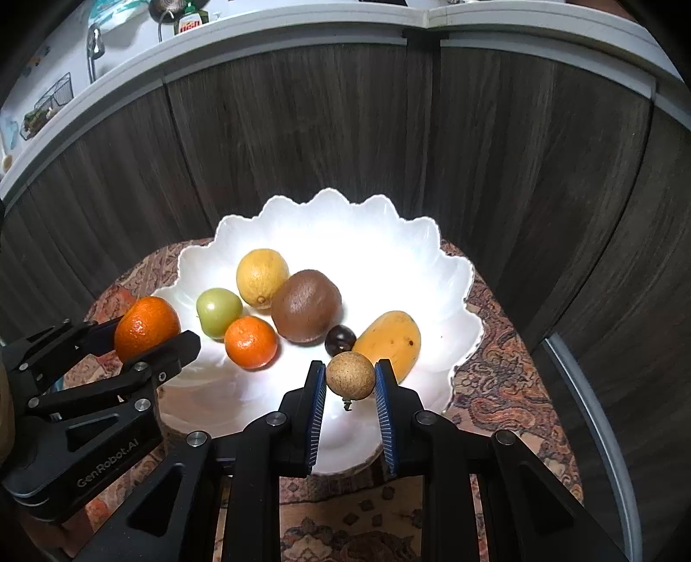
What's the camera's distance to pixel (362,91)?
[A] 1.470 m [B] 0.170 m [C] 0.716 m [D] 0.349 m
Answer: [D] 0.349 m
Calculate the distance from the white scalloped bowl @ (389,242) to pixel (169,198).
[A] 0.403 m [B] 0.947 m [C] 1.453 m [D] 0.618 m
Answer: [A] 0.403 m
does the small tan round fruit @ (350,374) sit closer to the lens than the small tangerine @ (251,343) does
[A] No [B] Yes
Answer: [B] Yes
Does the gap between the lens and the white scalloped bowl @ (389,242) exceed 0.54 m?
[A] Yes [B] No
Answer: [B] No
i need the depth for pixel (451,339)
[A] 0.090 m [B] 0.129 m [C] 0.269 m [D] 0.187 m
Answer: [D] 0.187 m
Report the point-to-point distance between the small tangerine @ (251,343) and pixel (362,91).
[A] 0.243 m [B] 0.420 m
Answer: [B] 0.420 m
how much farther is pixel (169,198) compared to pixel (529,333)
[A] 0.032 m [B] 0.056 m
Answer: [B] 0.056 m
camera to pixel (260,375) distance pls
[A] 0.125 m [B] 0.218 m
Answer: [B] 0.218 m
